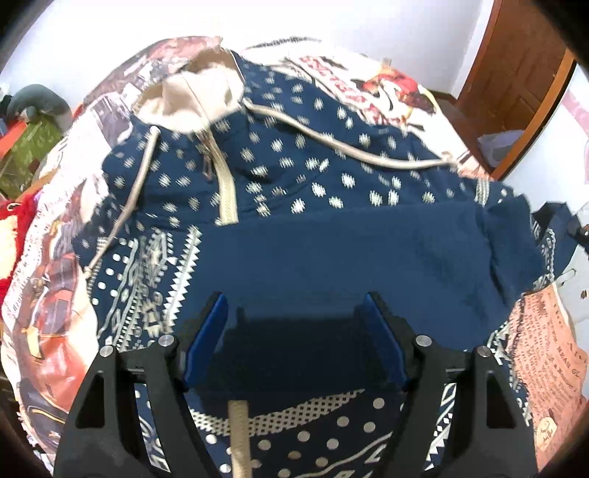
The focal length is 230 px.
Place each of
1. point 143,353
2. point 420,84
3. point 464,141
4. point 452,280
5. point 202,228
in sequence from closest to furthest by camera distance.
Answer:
point 143,353
point 452,280
point 202,228
point 464,141
point 420,84

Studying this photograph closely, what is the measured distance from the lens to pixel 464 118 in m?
1.340

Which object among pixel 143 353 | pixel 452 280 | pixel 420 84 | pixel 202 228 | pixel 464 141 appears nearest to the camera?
pixel 143 353

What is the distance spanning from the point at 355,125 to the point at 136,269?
0.262 meters

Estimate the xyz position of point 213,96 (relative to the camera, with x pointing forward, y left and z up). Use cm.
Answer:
(17.6, 7.8, 13.5)

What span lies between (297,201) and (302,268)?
0.056m

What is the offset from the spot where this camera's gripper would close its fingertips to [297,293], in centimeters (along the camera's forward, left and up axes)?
(2.6, -0.2, -0.5)

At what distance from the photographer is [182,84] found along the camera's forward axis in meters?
0.180

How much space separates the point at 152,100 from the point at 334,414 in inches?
17.80

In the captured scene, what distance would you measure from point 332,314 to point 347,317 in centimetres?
1.1

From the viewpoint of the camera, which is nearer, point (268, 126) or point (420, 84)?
point (268, 126)

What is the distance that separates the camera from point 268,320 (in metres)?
0.150

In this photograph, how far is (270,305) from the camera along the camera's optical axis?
0.508 ft

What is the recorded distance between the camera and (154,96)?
0.268 m

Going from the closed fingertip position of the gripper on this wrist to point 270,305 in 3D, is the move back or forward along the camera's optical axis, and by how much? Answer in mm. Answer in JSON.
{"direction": "forward", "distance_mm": 24}

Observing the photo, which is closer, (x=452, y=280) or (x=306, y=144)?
(x=452, y=280)

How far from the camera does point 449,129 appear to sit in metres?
0.279

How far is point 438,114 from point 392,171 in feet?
0.799

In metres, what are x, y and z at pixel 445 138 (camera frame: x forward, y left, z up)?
(0.267, -0.230, 0.151)

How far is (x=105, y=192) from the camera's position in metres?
0.203

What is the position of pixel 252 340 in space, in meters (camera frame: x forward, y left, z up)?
(0.145, 0.030, -0.073)

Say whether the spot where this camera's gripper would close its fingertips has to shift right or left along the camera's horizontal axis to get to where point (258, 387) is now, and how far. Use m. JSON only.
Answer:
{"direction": "left", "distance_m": 0.024}

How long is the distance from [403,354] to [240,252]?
0.462ft

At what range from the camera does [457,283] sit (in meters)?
0.141

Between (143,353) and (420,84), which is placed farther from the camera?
(420,84)

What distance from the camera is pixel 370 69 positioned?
0.322m

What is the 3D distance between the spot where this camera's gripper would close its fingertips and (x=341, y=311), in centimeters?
4.0
